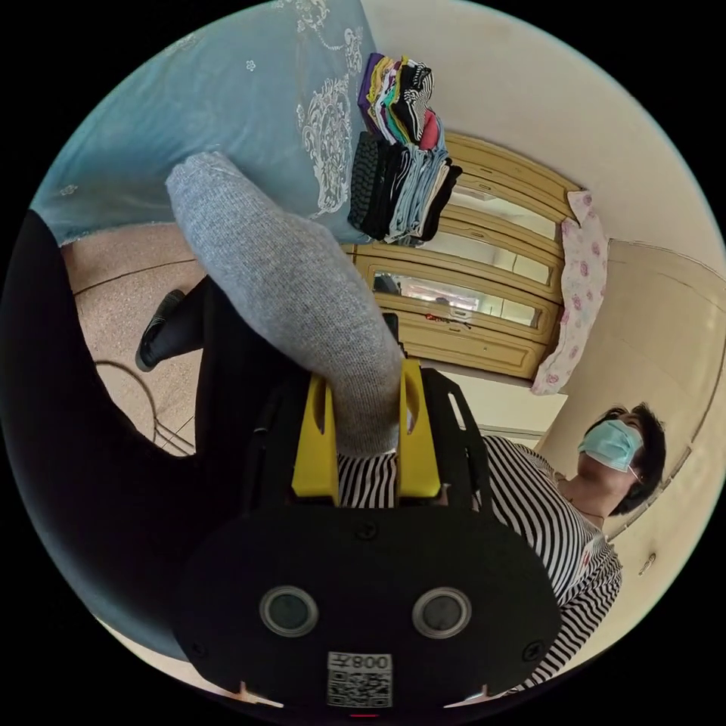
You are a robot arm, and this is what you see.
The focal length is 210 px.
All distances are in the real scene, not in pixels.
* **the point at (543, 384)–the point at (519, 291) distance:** 2.9 feet
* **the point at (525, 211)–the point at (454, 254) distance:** 2.3 feet
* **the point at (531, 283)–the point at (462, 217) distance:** 2.5 feet
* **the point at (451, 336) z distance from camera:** 5.4 feet
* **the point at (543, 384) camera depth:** 5.1 feet
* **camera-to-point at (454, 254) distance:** 4.4 feet
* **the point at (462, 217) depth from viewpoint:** 3.9 feet
